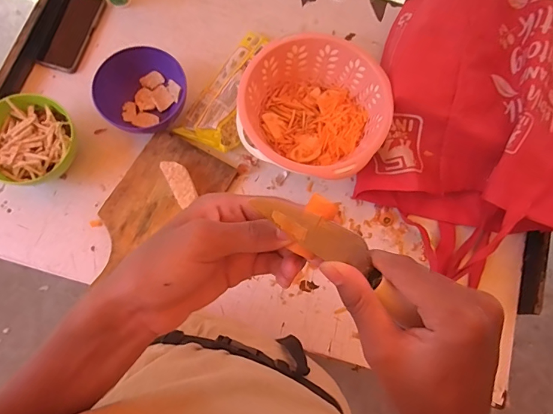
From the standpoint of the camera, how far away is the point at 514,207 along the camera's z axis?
59.5 centimetres

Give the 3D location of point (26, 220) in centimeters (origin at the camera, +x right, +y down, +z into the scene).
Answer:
(-42.6, 2.3, 67.1)

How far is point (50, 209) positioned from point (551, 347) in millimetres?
1606

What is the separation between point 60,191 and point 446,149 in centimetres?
65.8

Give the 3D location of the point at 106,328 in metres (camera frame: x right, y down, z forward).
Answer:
(-0.102, 0.073, 0.238)

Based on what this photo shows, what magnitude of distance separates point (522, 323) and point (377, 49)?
1.20 meters

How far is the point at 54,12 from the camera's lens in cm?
74.6

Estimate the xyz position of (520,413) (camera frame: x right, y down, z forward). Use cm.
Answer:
(81.5, 69.2, 131.5)

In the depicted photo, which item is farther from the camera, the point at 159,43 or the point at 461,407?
the point at 159,43

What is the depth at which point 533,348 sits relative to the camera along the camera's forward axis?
4.578 ft

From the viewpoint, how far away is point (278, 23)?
78.5 centimetres

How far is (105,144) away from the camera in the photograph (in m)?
0.70

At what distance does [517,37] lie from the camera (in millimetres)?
646

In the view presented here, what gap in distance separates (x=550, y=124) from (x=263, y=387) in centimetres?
58.8

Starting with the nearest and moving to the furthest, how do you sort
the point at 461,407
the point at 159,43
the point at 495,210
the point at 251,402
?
the point at 461,407 → the point at 251,402 → the point at 495,210 → the point at 159,43

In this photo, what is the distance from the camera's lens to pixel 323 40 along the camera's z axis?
0.67 metres

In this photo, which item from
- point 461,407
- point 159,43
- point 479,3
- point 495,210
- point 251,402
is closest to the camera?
point 461,407

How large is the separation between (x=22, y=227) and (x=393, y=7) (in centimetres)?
81.7

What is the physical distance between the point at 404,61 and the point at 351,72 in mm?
89

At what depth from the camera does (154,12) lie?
0.78 m

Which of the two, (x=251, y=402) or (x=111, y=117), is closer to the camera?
(x=251, y=402)

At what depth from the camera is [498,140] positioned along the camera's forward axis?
64.3cm

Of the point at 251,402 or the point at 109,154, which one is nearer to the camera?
the point at 251,402
